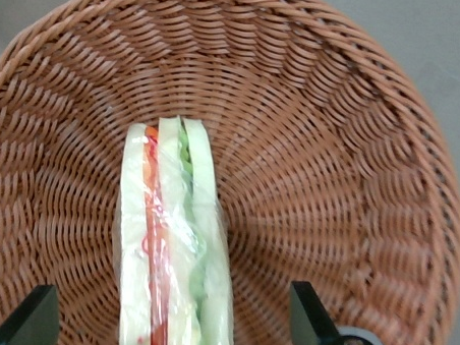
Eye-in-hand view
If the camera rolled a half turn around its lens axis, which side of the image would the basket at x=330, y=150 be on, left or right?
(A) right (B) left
(B)
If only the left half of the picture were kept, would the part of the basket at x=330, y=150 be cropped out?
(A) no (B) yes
(B)
